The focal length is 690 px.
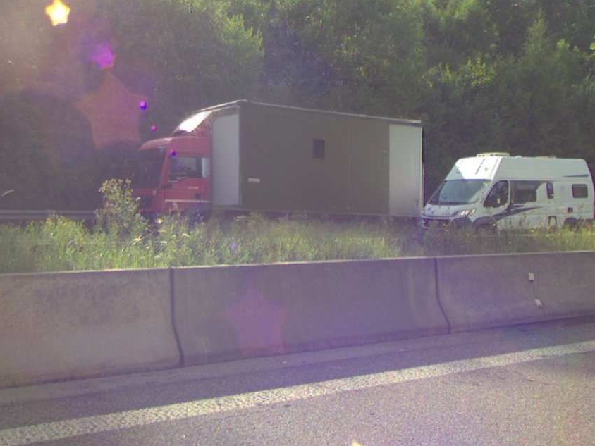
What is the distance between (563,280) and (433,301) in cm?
260

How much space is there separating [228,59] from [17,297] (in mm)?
26822

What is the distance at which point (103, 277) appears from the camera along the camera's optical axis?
590cm

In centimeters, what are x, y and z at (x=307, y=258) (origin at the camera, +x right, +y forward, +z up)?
(8, 739, -36)

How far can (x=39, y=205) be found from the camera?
911 inches

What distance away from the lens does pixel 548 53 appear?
48877mm

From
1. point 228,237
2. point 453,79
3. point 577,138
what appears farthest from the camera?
point 577,138

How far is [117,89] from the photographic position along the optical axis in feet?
94.3

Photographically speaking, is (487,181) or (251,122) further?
(487,181)

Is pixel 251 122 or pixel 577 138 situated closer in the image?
pixel 251 122

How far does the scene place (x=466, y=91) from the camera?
46770 millimetres

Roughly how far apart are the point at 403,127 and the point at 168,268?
19214mm

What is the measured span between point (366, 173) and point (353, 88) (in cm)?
1175

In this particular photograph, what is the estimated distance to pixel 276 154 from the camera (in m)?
21.2

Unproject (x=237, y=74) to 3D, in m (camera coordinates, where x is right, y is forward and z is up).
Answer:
(-2.78, 31.13, 6.46)

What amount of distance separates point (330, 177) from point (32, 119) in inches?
500

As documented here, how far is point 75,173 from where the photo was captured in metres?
27.3

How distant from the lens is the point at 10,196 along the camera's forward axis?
85.5 ft

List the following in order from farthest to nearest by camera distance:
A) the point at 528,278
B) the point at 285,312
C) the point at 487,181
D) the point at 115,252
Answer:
the point at 487,181
the point at 528,278
the point at 285,312
the point at 115,252

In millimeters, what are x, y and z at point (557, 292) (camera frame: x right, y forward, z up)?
(3442, 9901, -878)

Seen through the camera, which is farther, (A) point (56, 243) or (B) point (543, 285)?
(B) point (543, 285)

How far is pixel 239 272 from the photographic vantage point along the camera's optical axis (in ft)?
22.4

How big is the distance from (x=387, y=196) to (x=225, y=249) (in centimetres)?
1716
